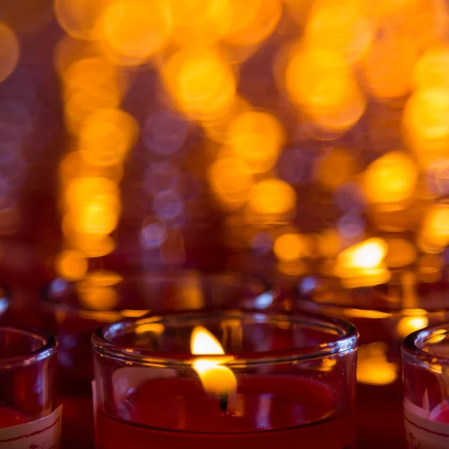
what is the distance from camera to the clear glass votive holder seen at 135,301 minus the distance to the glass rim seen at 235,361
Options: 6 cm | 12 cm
12 cm
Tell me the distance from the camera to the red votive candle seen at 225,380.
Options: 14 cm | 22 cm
22 cm
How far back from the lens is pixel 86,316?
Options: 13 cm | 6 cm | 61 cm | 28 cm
28 cm
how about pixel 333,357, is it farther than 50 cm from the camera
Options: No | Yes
No
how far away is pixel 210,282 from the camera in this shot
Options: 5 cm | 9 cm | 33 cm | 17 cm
33 cm
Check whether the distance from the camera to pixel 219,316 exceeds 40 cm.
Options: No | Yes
No
